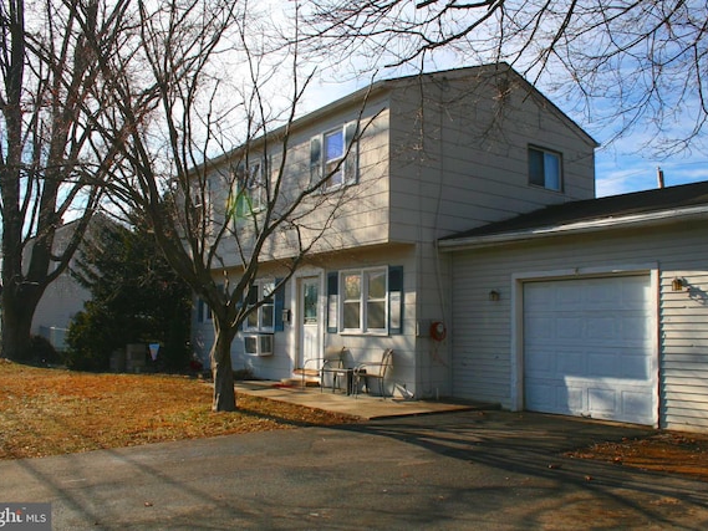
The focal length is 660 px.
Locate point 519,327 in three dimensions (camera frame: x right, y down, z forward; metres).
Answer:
(2.85, 1.07, 11.28)

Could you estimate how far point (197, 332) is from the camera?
762 inches

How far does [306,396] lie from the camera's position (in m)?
12.4

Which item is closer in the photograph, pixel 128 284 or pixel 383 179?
pixel 383 179

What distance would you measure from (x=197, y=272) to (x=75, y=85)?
11.1 ft

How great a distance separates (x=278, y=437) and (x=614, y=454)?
4.12 metres

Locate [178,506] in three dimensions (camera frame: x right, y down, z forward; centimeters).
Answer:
(-144, 199, 544)

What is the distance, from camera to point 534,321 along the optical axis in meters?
11.1

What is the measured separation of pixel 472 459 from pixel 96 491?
3.81 metres

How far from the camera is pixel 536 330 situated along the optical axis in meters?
11.1

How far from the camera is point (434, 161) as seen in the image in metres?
12.4

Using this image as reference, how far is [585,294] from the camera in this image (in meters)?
10.4

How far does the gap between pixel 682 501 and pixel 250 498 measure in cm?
371

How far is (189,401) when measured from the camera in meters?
11.9

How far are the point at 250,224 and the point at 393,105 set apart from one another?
223 inches

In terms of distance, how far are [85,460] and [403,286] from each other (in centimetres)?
645

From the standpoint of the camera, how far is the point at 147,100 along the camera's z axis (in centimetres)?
1071

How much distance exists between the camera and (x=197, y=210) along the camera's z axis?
42.6 feet

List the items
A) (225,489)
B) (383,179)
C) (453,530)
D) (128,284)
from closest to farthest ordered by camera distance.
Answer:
(453,530) → (225,489) → (383,179) → (128,284)

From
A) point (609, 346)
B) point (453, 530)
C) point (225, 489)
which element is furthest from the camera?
point (609, 346)

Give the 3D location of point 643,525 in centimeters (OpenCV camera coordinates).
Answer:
(222, 199, 501)

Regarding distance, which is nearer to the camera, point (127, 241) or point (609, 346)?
point (609, 346)

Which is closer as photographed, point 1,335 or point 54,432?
point 54,432
